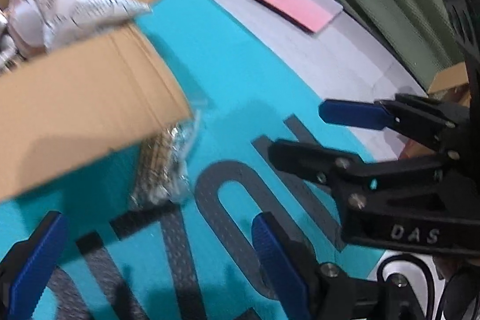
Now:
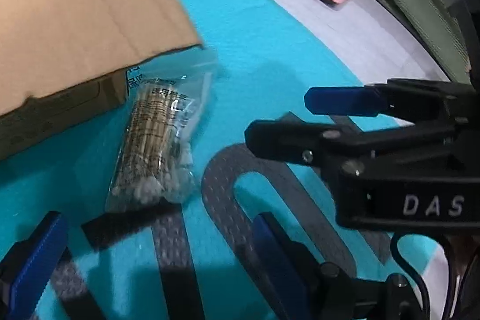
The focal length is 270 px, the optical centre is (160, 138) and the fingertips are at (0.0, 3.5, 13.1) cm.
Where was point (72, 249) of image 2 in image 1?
[103, 237]
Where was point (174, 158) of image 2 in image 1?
[174, 172]
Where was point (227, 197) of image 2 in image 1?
[213, 199]
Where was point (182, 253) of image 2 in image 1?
[182, 239]
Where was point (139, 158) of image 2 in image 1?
[150, 172]
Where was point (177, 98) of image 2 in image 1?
[176, 128]
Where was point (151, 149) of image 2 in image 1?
[159, 166]
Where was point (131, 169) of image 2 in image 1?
[145, 180]
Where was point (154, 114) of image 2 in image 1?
[159, 141]
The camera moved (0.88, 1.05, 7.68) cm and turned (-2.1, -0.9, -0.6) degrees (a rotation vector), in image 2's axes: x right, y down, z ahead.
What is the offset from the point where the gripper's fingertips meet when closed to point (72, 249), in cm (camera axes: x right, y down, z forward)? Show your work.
Same point in image 1: (103, 237)
Lens distortion: too large to triangulate
Depth by eye: about 16.6 cm
Right of the camera: about -6.0 cm
Down from the camera: about 7.6 cm
From the fingertips = (right, down, depth) - fingertips = (-6.0, 7.6, 16.6) - (0.0, 3.5, 13.1) = (-6.0, 4.1, 3.5) cm
Is that point where the fingertips would close? no
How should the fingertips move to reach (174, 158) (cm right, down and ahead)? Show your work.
Same point in image 1: (174, 172)
Lens distortion: small
Without the rotation = (174, 172) rotated by (2.1, 0.9, 0.6) degrees = (178, 162)
Parallax in x = 178 - 174 = 4 px, too small to triangulate
Depth by eye: about 19.0 cm
Right of the camera = (x - centre x) * depth / focal length = (174 - 160) * 19.0 / 270 = 1.0 cm
Down from the camera = (y - centre y) * depth / focal length = (158 - 138) * 19.0 / 270 = 1.4 cm
From the fingertips = (right, down, depth) - fingertips = (1.0, 1.4, 19.0) - (0.0, 3.5, 13.1) = (1.0, -2.1, 5.9) cm
Is that point where the fingertips would close? no
